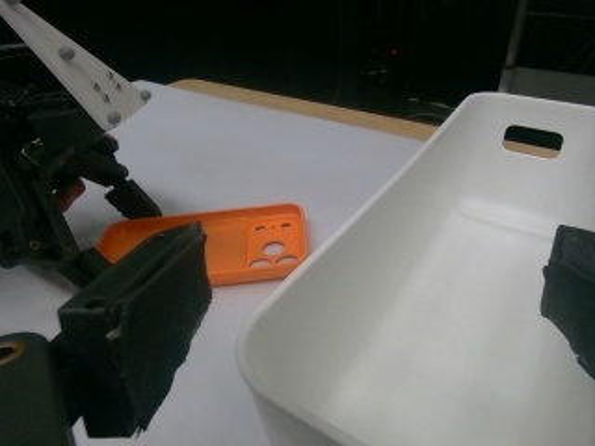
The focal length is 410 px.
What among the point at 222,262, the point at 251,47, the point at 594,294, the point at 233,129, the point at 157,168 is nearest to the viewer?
the point at 594,294

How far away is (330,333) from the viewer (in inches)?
7.10

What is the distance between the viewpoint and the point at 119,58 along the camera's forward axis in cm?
133.9

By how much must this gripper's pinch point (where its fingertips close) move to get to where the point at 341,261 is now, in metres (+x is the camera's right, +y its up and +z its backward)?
(0.000, -0.010, -0.058)

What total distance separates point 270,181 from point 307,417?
30.5 cm

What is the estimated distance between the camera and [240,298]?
0.27 m

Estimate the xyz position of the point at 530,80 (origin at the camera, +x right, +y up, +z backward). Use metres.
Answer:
(0.900, 0.550, -1.475)

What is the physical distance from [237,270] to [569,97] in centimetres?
165.6

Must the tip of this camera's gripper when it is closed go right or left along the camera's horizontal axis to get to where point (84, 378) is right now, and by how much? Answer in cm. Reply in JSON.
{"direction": "left", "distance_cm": 5.2}

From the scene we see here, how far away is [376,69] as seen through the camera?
1866mm

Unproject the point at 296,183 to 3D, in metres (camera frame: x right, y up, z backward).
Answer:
(0.000, 0.038, -0.385)

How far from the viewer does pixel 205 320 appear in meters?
0.26

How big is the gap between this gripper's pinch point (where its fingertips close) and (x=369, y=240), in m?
0.08

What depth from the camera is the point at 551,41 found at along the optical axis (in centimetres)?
150.7

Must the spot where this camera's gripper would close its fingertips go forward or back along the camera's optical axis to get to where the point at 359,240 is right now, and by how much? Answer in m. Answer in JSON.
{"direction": "forward", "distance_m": 0.068}

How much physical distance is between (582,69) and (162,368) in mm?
1967

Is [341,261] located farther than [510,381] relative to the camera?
No

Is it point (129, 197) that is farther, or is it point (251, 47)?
point (251, 47)

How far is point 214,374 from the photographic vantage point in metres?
0.22

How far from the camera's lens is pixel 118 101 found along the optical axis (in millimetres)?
224

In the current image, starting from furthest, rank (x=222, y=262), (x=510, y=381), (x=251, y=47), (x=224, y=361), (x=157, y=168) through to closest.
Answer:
(x=251, y=47) > (x=157, y=168) > (x=222, y=262) > (x=224, y=361) > (x=510, y=381)

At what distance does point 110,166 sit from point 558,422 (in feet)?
1.05

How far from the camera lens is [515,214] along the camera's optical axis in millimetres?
307

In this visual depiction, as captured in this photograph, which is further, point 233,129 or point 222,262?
point 233,129

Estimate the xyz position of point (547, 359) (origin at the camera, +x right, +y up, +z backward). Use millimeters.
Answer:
(137, -75, -209)

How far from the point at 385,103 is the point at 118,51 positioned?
1178 millimetres

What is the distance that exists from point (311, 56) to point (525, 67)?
82.4 cm
